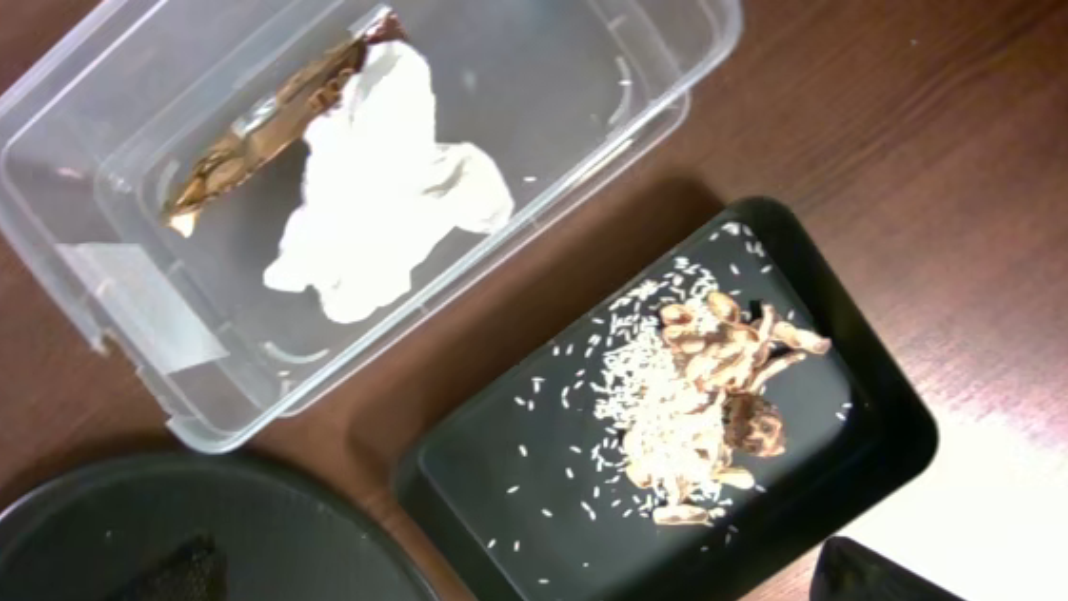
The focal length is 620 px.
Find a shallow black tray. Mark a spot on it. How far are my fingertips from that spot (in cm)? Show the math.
Where the fingertips would meet: at (512, 567), depth ≈ 9.5 cm
Shallow black tray: at (610, 582), depth ≈ 39.1 cm
Forward = object depth − fingertip depth = 39.1 − 9.5 = 29.6 cm
Right of the fingertips ≈ 6.1 cm
Down from the fingertips ≈ 11.9 cm
Distance = √(forward² + right² + down²) = √(29.6² + 6.1² + 11.9²) = 32.5 cm
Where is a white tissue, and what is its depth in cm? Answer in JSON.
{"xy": [395, 189], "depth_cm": 33.2}
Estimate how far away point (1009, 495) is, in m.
0.380
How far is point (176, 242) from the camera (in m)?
0.381
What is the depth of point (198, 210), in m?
0.370
